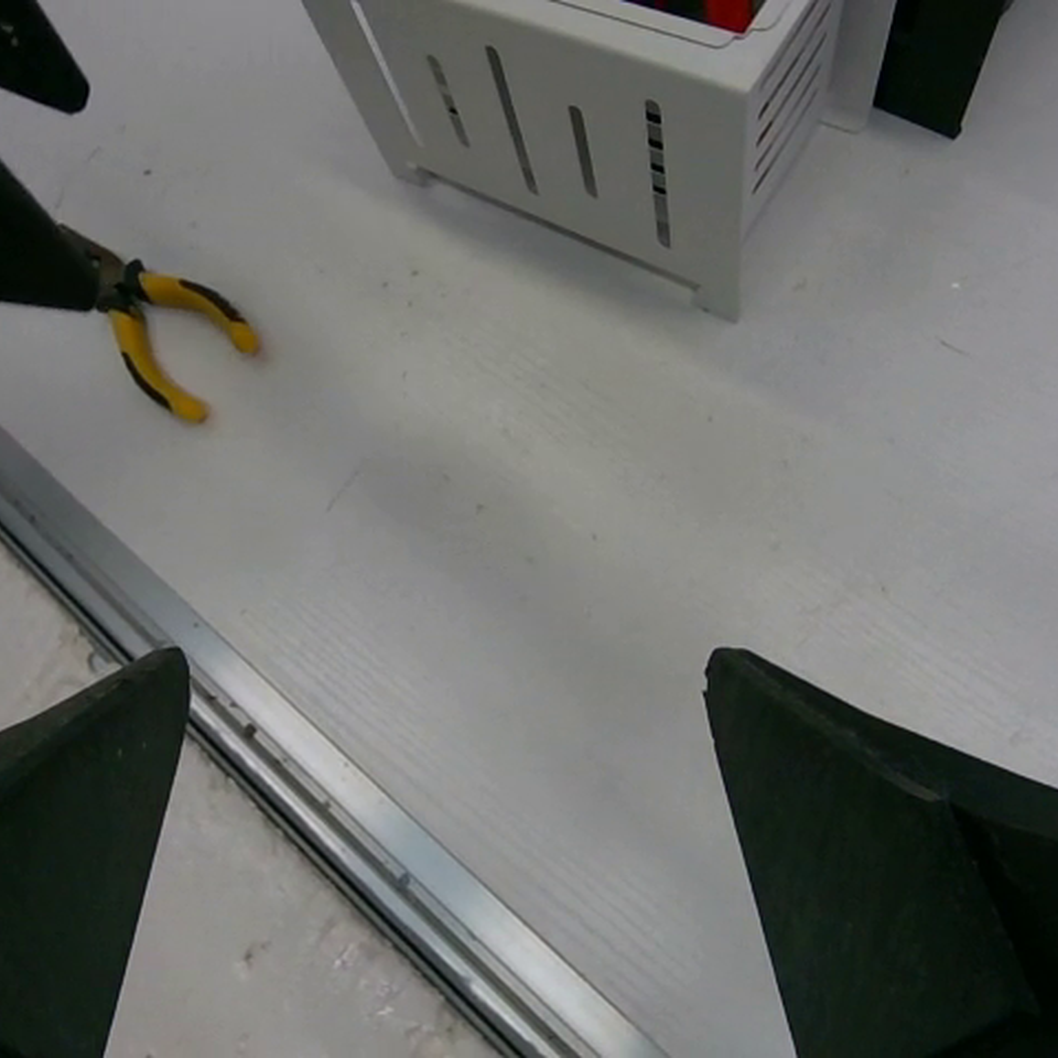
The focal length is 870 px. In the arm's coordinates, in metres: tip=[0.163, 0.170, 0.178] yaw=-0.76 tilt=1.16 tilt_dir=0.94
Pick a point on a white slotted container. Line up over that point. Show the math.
White slotted container: pixel (635, 126)
Spot straight below the gripper: (594, 741)
Error right in the image ≈ 0.038 m
Error up in the image ≈ 0.185 m
Image right, in the arm's axes = (cos(yaw), sin(yaw)) = (cos(-0.76), sin(-0.76)) = (0.725, -0.689)
Image up, in the arm's axes = (-sin(yaw), cos(yaw)) = (0.689, 0.725)
Move = error right · image right + error up · image up = 0.038 · (0.725, -0.689) + 0.185 · (0.689, 0.725) = (0.155, 0.108) m
New position = tip + move = (0.163, 0.170) + (0.155, 0.108) = (0.318, 0.278) m
Distance to move = √(0.155² + 0.108²) = 0.189 m
Lined up already (within 0.02 m)? 0.189 ≥ 0.02, so no
